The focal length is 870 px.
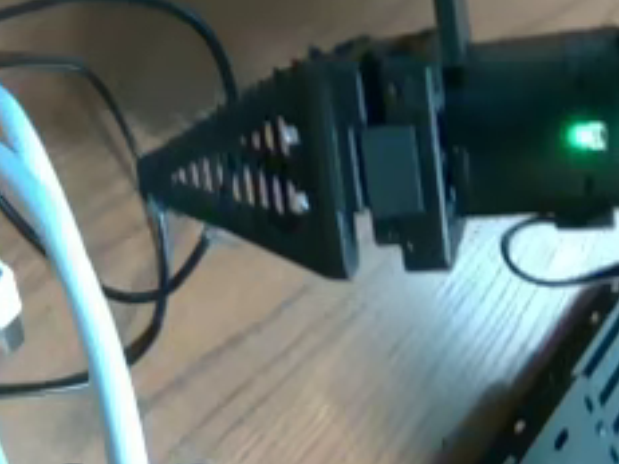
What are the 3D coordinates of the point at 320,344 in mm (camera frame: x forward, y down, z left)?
(433, 54, -3)

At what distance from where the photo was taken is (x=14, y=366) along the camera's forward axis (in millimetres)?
319

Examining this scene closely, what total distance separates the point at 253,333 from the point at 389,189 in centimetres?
16.3

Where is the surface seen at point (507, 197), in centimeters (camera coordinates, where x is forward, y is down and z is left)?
(27.6, -1.1, -5.7)

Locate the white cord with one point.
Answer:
[54,226]

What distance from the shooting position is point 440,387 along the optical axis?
49.0 cm

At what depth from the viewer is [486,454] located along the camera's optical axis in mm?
503

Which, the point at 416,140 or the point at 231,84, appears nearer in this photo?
the point at 416,140

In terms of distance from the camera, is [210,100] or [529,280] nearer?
[210,100]

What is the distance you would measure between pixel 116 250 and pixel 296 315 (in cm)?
10.3

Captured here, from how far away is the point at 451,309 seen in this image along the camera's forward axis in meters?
0.51

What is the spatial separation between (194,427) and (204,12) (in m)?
0.19

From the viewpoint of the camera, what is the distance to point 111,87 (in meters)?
0.37

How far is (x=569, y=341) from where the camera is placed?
572 millimetres

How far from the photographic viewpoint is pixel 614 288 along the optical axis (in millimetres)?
612

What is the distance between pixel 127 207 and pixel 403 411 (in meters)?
0.19

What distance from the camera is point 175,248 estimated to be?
0.38 metres

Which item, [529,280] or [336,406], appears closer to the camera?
[336,406]
